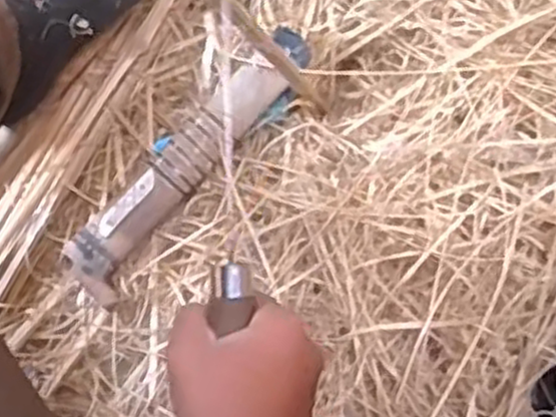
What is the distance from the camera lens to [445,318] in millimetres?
632

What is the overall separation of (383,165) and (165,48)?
246 millimetres

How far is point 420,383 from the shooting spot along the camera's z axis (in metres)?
0.636

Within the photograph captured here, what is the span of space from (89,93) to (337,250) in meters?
0.294

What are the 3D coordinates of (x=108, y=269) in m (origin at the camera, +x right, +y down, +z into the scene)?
(-0.150, 0.054, 0.691)

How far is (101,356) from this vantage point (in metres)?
0.688

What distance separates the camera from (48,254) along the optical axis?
29.19 inches

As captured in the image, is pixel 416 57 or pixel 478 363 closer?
pixel 478 363

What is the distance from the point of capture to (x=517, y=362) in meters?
0.640

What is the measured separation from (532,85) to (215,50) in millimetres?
284

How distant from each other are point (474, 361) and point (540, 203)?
0.137 m

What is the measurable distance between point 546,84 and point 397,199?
0.493 ft

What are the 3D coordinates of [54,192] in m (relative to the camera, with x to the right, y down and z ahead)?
(-0.209, -0.015, 0.731)

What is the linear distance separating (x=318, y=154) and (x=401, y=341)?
0.610 feet

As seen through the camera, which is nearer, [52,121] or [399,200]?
[399,200]

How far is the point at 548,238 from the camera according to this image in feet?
2.167

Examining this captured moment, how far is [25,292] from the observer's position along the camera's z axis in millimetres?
724

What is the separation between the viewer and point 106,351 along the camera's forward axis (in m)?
0.688

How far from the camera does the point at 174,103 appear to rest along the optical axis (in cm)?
77.1

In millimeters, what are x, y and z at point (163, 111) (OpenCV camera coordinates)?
(-110, -93, 757)

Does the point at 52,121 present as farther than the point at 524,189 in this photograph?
Yes
